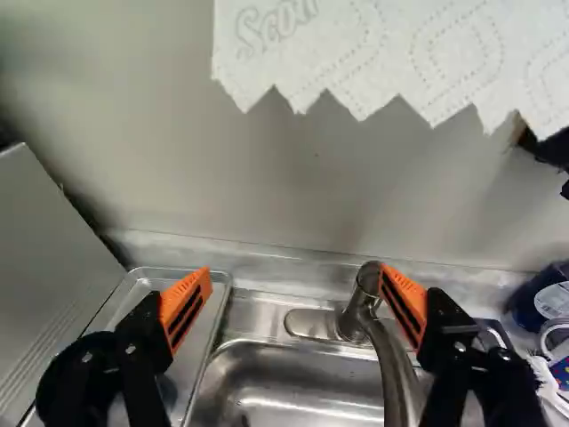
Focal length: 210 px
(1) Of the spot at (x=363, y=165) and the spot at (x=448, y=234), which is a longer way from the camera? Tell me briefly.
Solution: the spot at (x=448, y=234)
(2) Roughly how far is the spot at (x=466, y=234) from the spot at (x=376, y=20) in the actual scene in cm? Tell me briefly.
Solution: About 42.1 centimeters.
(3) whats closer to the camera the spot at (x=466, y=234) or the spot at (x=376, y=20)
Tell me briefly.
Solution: The spot at (x=376, y=20) is closer.
